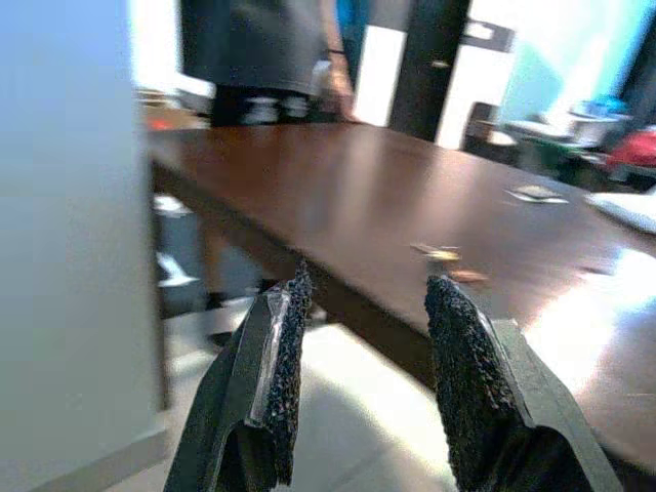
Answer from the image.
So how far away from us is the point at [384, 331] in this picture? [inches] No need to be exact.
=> 14
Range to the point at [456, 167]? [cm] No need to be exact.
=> 91
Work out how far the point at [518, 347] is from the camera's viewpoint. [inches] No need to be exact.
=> 3
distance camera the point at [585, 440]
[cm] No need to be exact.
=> 7
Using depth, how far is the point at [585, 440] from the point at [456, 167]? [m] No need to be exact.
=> 0.89
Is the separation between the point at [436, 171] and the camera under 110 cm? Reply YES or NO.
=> YES
